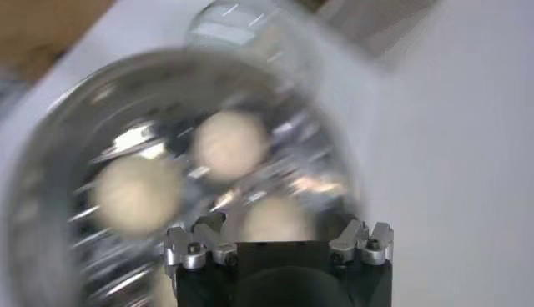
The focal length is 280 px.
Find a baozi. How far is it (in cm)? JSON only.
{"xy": [229, 144], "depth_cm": 28.1}
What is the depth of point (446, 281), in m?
0.58
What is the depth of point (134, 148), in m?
0.29
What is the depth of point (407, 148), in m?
0.67
